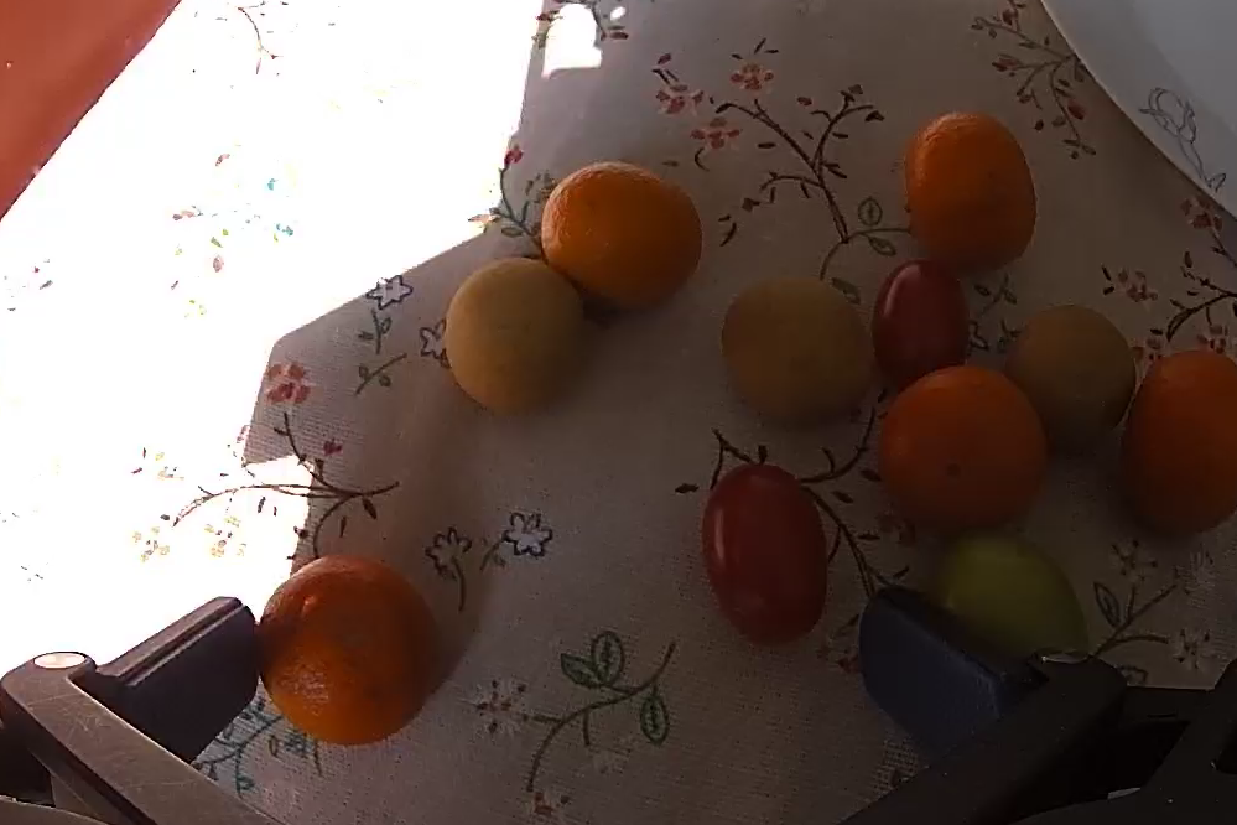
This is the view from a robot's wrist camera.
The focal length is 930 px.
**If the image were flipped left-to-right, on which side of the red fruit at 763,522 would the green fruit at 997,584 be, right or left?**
Left

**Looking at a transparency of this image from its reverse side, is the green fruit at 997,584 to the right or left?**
Left

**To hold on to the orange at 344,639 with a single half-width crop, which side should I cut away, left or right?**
Right

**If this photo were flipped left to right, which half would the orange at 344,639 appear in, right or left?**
Right

